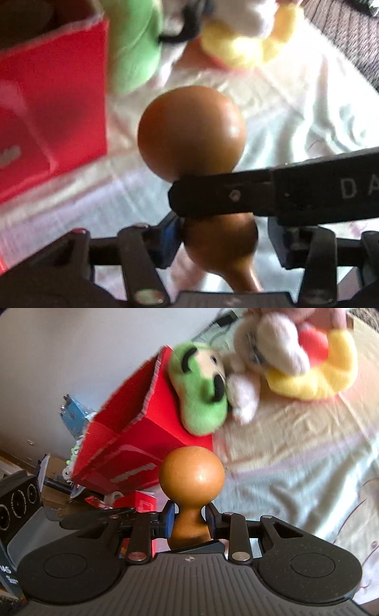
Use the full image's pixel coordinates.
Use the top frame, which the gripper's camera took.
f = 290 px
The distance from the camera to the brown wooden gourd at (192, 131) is 11.3 centimetres.
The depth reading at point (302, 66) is 35.1 centimetres.
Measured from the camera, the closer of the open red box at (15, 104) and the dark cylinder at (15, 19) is the open red box.
